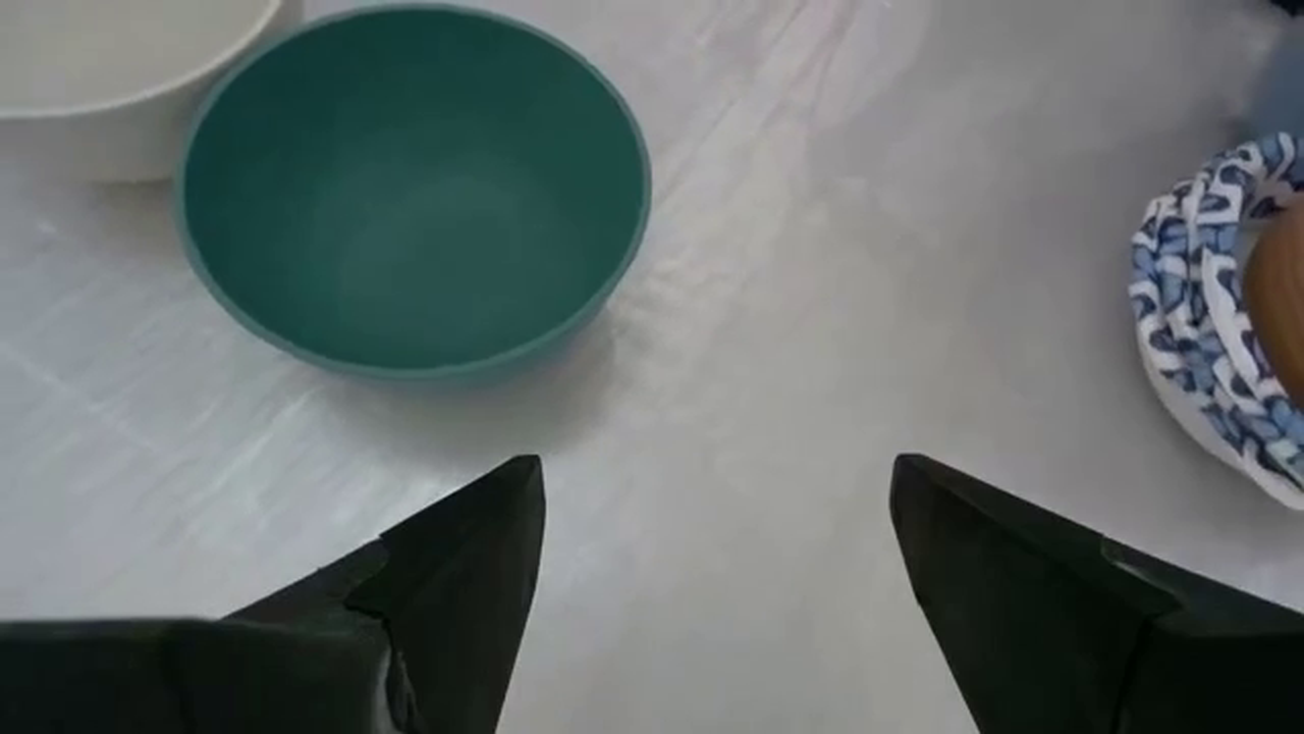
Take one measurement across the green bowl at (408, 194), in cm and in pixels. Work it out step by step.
Actual span ~ 13.9 cm
Edge pixels: (176, 191), (648, 191)
Apparent span = 648 - 176 = 472 px
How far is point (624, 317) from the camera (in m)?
0.286
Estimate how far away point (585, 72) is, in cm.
23.5
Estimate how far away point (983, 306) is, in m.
0.322
